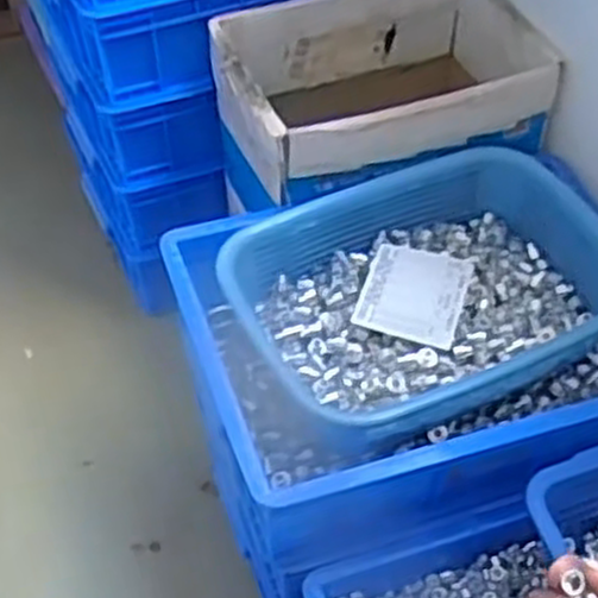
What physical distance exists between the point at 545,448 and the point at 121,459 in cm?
49.8

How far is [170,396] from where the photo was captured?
3.710 ft

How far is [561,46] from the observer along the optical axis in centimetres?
90.2

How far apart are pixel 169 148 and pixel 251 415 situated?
36.7 cm

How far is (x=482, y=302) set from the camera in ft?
2.777

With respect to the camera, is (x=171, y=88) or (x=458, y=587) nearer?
(x=458, y=587)

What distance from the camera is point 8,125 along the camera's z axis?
1.499 m

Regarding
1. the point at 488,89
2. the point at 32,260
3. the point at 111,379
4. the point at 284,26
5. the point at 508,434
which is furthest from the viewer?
the point at 32,260

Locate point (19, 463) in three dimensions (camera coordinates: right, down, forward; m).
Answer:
(-0.310, 0.184, 1.035)

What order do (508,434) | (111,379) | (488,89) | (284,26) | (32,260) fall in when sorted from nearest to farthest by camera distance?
(508,434) → (488,89) → (284,26) → (111,379) → (32,260)

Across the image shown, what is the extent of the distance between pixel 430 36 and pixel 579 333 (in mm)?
420

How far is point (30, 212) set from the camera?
139.4cm

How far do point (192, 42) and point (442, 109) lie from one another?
0.269m

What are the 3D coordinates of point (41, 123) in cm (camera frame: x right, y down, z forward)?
(-39.6, -26.6, 150.4)

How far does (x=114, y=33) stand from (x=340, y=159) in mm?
252

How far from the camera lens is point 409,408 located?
0.744 m

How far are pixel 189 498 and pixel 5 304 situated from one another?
40.8 centimetres

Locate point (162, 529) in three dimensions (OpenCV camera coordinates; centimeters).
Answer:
(-15.1, 25.5, 100.7)

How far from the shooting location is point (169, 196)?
3.525 feet

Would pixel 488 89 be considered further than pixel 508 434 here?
Yes

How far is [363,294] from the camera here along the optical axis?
2.739 feet

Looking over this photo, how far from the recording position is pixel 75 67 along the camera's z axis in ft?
3.440
